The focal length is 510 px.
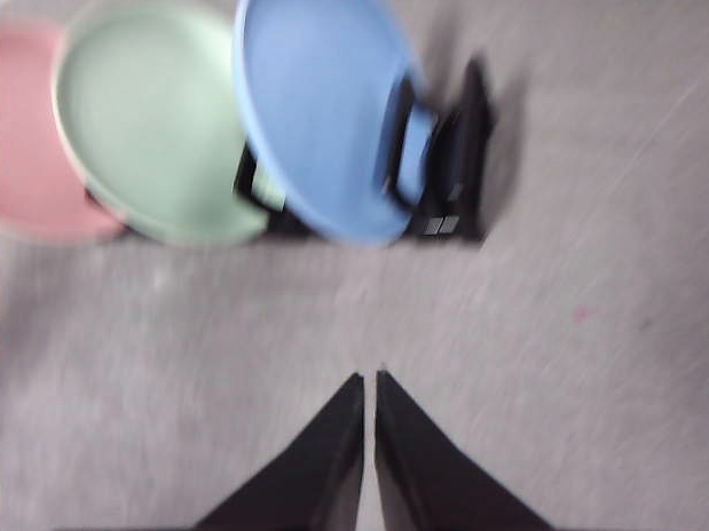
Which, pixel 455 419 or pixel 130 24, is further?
pixel 130 24

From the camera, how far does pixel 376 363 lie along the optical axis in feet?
1.25

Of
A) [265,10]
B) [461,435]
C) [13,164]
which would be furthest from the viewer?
[13,164]

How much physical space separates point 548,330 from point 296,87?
0.759ft

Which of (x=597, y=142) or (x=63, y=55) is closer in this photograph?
(x=63, y=55)

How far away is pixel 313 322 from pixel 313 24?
217mm

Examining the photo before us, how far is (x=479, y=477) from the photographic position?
0.08 metres

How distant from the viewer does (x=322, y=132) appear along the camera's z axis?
35.4 cm

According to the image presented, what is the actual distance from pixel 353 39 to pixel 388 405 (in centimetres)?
34.0

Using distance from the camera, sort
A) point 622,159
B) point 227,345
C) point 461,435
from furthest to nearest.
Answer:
point 227,345 > point 622,159 > point 461,435

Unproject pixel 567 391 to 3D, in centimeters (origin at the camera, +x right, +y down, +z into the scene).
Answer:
(13.6, 8.1, 32.7)

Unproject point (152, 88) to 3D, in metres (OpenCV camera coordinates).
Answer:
(-0.162, -0.142, 0.421)

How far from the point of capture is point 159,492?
401 mm

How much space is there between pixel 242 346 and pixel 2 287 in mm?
320

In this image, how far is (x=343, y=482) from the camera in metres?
0.09

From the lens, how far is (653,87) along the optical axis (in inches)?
15.20

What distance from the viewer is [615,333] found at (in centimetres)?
33.0

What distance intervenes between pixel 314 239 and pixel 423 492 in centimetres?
37.8

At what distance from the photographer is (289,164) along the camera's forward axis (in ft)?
1.04

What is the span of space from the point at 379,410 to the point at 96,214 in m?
0.47

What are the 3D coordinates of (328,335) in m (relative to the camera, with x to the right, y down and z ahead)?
(-0.021, 0.055, 0.403)

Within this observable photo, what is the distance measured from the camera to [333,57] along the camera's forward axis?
1.202 ft

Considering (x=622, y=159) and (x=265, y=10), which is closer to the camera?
(x=265, y=10)
